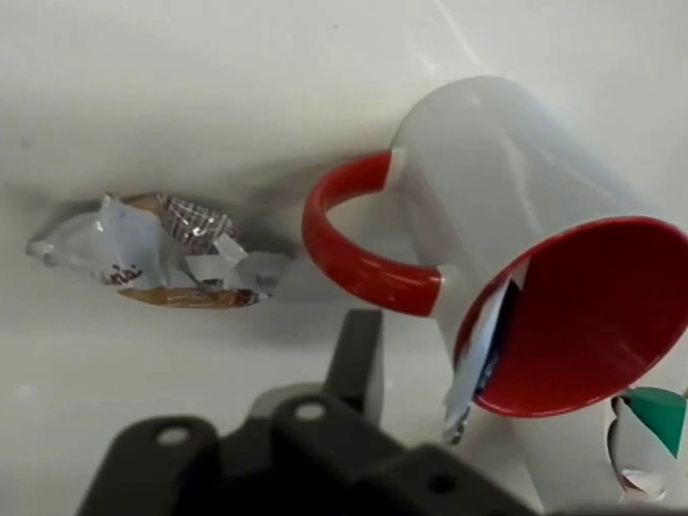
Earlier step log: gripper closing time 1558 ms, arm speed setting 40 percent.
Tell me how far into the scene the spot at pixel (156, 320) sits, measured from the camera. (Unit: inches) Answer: Estimated at 13.5 in.
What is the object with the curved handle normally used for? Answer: Drinking hot drinks
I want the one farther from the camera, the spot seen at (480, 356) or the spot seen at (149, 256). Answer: It would be the spot seen at (149, 256).
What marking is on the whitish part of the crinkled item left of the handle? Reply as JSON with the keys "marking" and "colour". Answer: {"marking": "lettering", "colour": "dark red"}
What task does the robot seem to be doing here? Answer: Picking up or sorting items, possibly clearing litter
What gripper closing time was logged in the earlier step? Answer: 1558 ms
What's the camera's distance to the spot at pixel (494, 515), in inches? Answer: About 3.3 in.
